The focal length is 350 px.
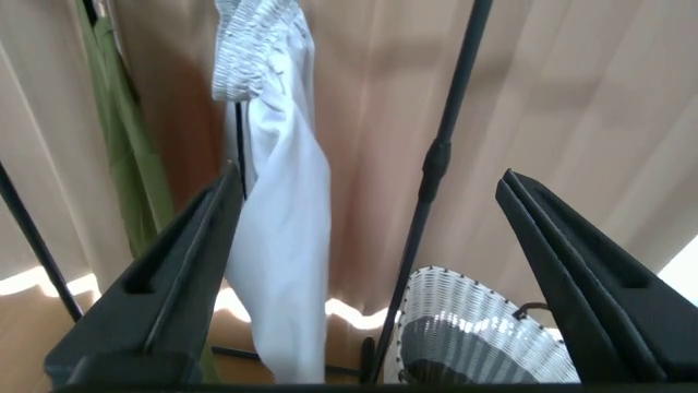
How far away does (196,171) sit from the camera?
2.511 ft

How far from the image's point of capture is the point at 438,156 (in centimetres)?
46.7

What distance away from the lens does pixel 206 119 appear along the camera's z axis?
0.67 m

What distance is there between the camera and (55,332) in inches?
38.69

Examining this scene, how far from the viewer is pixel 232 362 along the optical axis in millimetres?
995

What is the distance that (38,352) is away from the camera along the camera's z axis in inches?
37.31

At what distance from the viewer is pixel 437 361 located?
85.6 centimetres

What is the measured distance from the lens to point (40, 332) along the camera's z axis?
0.98 metres
